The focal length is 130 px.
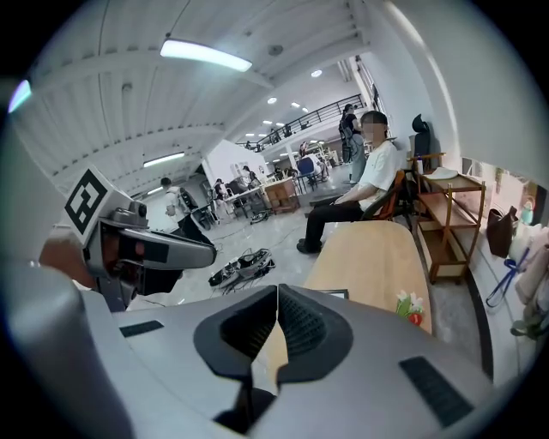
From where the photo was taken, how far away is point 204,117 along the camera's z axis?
8.073 ft

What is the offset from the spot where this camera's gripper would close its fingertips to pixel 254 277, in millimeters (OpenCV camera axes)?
(-261, 623, 1363)

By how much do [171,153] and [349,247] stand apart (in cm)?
487.4

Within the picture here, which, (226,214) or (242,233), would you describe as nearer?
(242,233)

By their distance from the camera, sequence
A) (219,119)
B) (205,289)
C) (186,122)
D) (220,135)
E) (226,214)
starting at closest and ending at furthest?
(205,289) → (186,122) → (219,119) → (220,135) → (226,214)

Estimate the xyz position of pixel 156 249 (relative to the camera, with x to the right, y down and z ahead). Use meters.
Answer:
(-0.116, 0.028, 0.097)

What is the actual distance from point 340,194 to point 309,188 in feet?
4.242

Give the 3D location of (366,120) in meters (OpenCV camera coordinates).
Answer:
(0.681, -0.763, 0.721)

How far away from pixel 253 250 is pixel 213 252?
199.4 centimetres

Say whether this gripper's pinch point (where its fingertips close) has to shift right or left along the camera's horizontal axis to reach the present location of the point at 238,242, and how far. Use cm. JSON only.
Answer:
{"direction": "left", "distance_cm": 77.3}

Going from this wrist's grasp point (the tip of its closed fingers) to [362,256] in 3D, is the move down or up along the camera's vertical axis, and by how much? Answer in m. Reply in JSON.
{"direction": "down", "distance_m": 0.131}

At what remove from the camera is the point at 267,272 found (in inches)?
58.02

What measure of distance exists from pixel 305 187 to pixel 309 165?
65.3 cm

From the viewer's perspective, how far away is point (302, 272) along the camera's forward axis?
1276 millimetres

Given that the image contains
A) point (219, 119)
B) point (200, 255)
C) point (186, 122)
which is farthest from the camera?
point (219, 119)

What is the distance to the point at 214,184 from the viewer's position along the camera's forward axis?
420.3 centimetres

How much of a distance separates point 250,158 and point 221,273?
5.247m

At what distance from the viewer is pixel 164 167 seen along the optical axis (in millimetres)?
3750

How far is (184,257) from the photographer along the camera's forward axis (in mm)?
115

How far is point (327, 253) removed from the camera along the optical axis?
71.1 centimetres

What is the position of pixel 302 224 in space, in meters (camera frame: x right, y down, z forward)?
(0.463, 0.061, 2.322)

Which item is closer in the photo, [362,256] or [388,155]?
[362,256]

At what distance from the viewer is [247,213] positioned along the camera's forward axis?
444.1 centimetres

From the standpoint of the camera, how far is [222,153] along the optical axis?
4.648 meters

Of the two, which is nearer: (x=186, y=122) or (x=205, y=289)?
(x=205, y=289)

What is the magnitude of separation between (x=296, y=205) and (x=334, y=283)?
276.3cm

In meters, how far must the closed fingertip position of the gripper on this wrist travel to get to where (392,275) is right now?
0.605
